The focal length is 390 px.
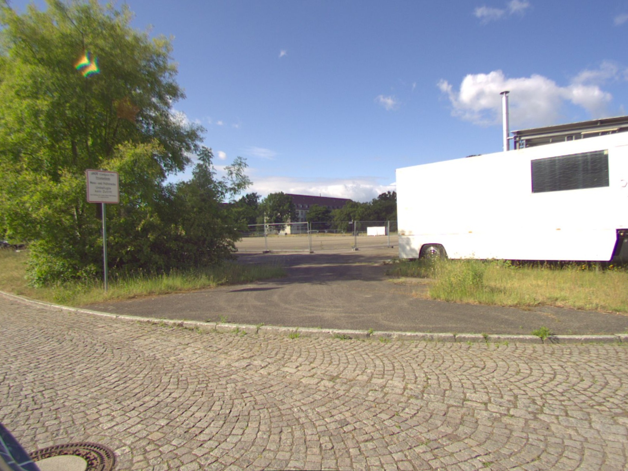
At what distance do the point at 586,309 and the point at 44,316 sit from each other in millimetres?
10057

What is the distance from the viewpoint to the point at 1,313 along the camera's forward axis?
828 cm

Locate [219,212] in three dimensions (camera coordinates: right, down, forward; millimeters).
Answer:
(-3406, -814, 14066)

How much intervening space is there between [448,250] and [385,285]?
412 cm

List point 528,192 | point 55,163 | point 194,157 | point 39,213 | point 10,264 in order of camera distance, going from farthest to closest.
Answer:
point 10,264 → point 194,157 → point 528,192 → point 55,163 → point 39,213

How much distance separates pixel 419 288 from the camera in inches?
391

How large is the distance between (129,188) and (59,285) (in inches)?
129

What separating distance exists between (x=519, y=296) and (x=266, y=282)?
704cm

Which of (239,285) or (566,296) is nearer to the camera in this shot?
(566,296)

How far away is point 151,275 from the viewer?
11124 mm

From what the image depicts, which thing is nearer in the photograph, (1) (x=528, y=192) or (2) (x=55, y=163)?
(2) (x=55, y=163)

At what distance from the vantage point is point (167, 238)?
1201 centimetres

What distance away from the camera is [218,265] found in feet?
42.3

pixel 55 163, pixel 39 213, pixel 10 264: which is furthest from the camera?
pixel 10 264

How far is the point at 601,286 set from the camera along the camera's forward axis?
28.6 feet

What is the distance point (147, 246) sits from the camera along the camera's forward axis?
10774 millimetres

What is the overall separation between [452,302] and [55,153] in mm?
11079

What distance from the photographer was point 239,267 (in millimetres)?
13185

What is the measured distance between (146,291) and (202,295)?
1.47 metres

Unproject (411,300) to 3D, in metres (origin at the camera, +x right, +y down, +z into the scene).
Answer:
(2.04, 1.31, 8.24)

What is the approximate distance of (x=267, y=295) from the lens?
30.1ft

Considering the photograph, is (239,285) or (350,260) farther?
(350,260)

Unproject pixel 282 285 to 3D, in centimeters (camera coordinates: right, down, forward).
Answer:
(-92, 137, 1106)
